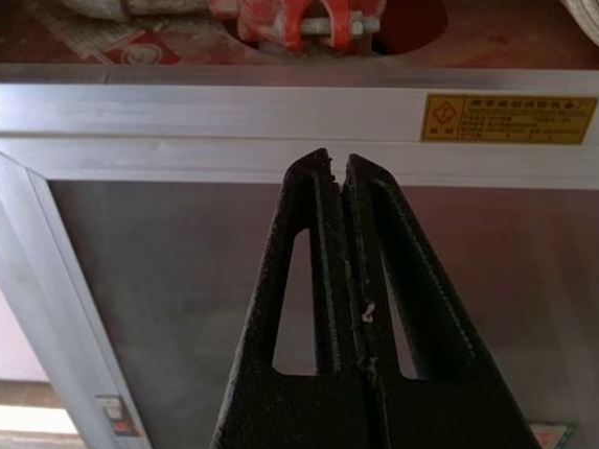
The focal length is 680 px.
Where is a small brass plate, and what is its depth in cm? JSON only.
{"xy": [508, 119], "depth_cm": 36.6}
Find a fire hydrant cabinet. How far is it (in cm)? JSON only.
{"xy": [257, 119], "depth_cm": 38.1}
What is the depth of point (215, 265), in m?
0.484
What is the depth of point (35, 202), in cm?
44.8
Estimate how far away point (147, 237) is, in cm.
46.7
